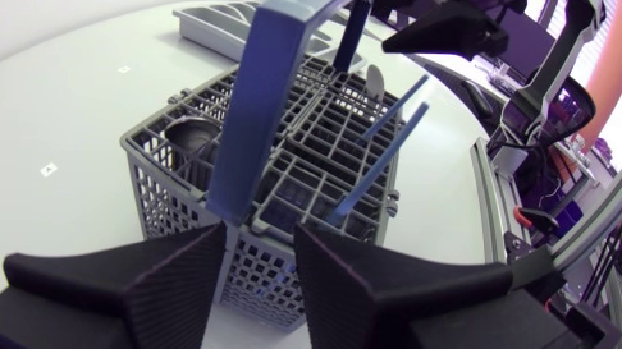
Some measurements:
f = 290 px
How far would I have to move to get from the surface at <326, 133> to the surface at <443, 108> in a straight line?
0.606 m.
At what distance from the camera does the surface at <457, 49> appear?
0.200 m.
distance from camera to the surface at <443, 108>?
0.683 m.
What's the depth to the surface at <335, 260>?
0.069 m.
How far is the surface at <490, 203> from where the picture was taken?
0.397 m.
